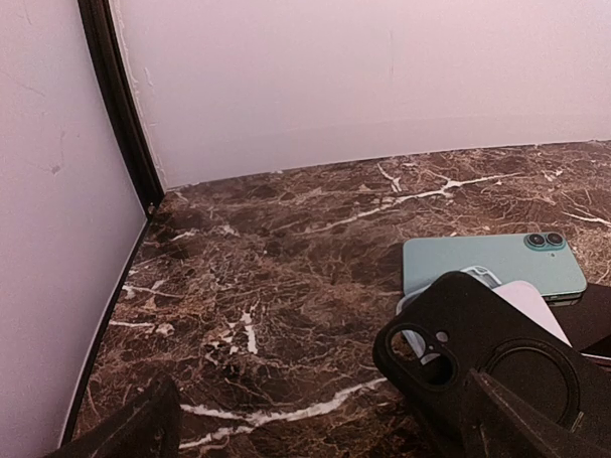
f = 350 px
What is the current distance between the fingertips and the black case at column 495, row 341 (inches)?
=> about 4.0 in
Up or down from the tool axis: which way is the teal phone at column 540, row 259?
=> down
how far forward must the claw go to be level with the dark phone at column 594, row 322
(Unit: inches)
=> about 2.9 in
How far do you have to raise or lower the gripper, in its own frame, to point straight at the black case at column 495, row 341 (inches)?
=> 1.1 in down
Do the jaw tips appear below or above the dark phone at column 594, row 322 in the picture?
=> below
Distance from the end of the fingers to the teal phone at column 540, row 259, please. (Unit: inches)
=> about 8.7 in
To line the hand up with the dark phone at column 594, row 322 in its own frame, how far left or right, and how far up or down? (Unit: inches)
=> 7.7 in to the right, then 2.1 in down
